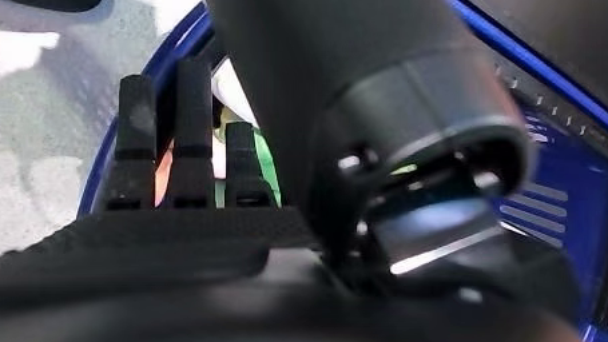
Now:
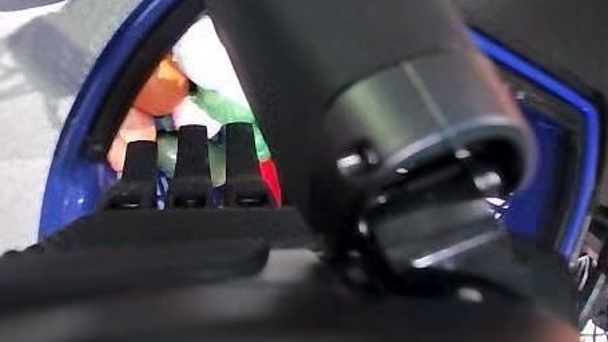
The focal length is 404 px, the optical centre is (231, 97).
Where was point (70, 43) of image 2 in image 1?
[95, 60]
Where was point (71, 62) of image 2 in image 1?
[94, 80]
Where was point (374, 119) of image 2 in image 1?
moved
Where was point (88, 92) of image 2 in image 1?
moved
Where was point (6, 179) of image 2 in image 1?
[4, 201]
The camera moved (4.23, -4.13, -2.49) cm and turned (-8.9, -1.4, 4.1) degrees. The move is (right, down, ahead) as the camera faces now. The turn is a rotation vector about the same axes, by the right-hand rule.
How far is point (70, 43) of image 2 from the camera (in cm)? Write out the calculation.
Match in image 1: (95, 60)
Lens distortion: small
With the camera's turn undone = (95, 60) rotated by (8.9, 1.4, -4.1) degrees = (98, 6)
Disparity in y = 6 − 43 = -37 px
Pixels from centre = 6 − 97 = -91 px
Depth = (focal length × move down − pixels from centre × move ahead) ÷ disparity = (404 × (-4.13) − (-91) × (-2.49)) ÷ (-37) = (-1668.52 − 226.59) ÷ (-37) = -1895.11 ÷ (-37) = 51.2 cm
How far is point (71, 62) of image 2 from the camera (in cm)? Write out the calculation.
Match in image 1: (94, 80)
Lens distortion: small
With the camera's turn undone = (94, 80) rotated by (8.9, 1.4, -4.1) degrees = (100, 26)
Disparity in y = 26 − 62 = -36 px
Pixels from centre = 26 − 97 = -71 px
Depth = (focal length × move down − pixels from centre × move ahead) ÷ disparity = (404 × (-4.13) − (-71) × (-2.49)) ÷ (-36) = (-1668.52 − 176.79) ÷ (-36) = -1845.31 ÷ (-36) = 51.3 cm
